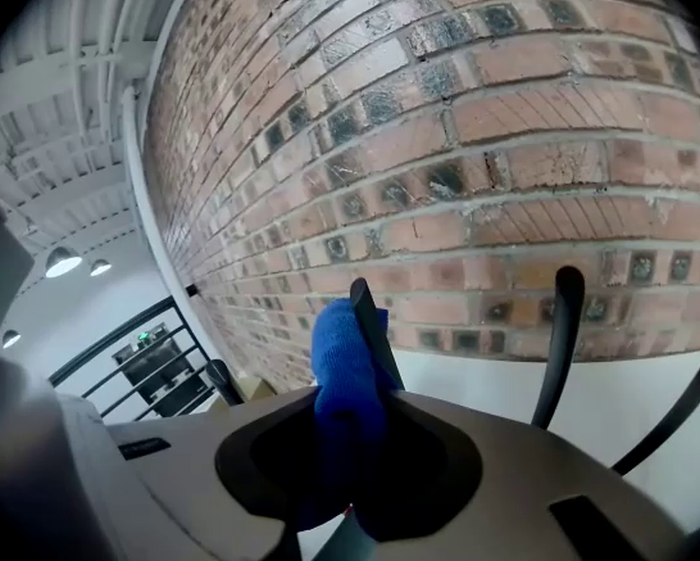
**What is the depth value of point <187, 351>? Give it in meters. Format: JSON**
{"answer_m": 1.210}

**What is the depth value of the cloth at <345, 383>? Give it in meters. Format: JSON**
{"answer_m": 0.084}

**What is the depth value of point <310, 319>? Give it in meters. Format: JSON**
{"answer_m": 0.507}

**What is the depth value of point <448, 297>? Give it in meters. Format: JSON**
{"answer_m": 0.274}

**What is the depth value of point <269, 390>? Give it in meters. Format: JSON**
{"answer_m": 1.120}

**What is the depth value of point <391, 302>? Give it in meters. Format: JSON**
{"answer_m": 0.338}

